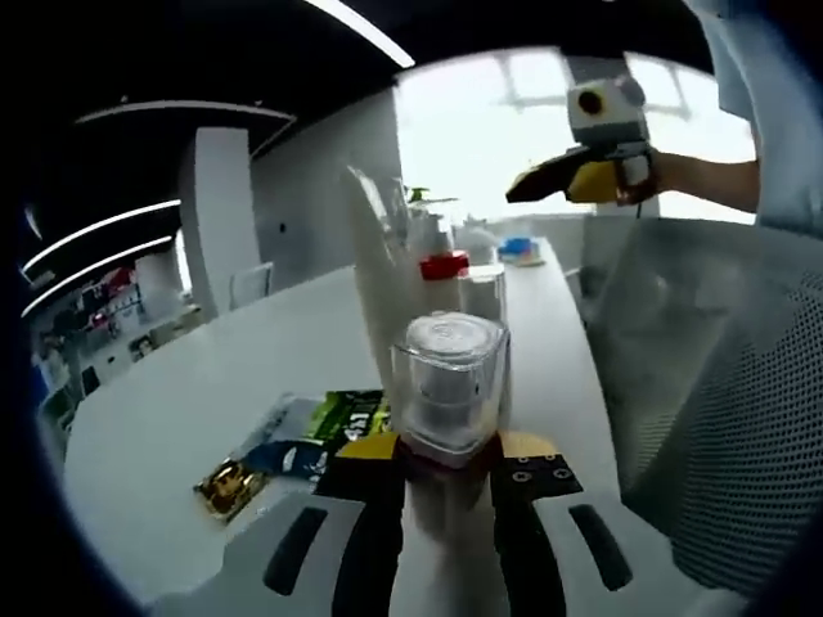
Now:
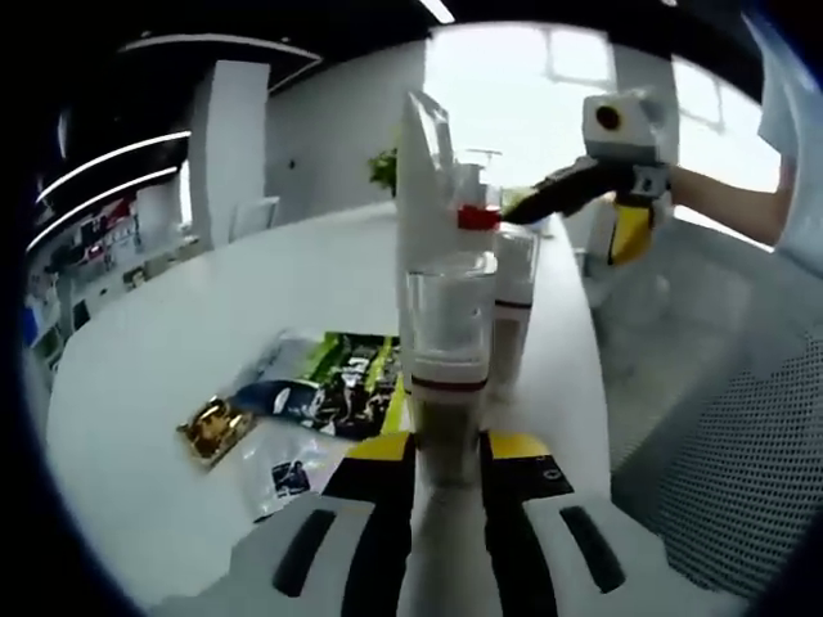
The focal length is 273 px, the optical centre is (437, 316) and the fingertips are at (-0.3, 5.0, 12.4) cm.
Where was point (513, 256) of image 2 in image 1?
[481, 298]
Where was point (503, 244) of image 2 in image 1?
[469, 289]
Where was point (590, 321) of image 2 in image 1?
[587, 341]
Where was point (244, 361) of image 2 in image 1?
[253, 425]
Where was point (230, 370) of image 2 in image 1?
[240, 434]
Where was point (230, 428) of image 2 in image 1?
[244, 486]
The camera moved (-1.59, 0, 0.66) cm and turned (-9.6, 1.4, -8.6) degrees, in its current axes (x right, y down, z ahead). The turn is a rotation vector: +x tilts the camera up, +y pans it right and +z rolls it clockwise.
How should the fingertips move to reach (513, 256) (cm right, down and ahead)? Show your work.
Match in image 1: (481, 298)
Lens distortion: too large to triangulate
Depth by eye: about 13.8 cm
Right of the camera: about 4.0 cm
Down from the camera: about -3.2 cm
Offset = (right, down, depth) - fingertips = (4.0, -3.2, 13.8) - (-0.3, 5.0, 12.4) = (4.3, -8.2, 1.4) cm
If I closed now, would that point be between the fingertips? no
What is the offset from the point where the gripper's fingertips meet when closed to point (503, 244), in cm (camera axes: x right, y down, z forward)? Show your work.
Match in image 1: (469, 289)
Lens distortion: small
Without the rotation = (469, 289) rotated by (9.6, -1.4, 8.6) degrees = (470, 247)
Disparity in x = 470 - 503 = -33 px
Pixels from centre = 470 - 437 = 33 px
Depth = (focal length * move right - pixels from centre * move ahead) / disparity = (273 * (-1.59) - 33 * 0.66) / (-33) = (-434.07 - 21.78) / (-33) = -455.85 / (-33) = 13.8 cm
Right of the camera: about 3.5 cm
Down from the camera: about -3.8 cm
Offset = (right, down, depth) - fingertips = (3.5, -3.8, 13.8) - (-0.3, 5.0, 12.4) = (3.8, -8.8, 1.4) cm
If I closed now, would that point be between the fingertips? no
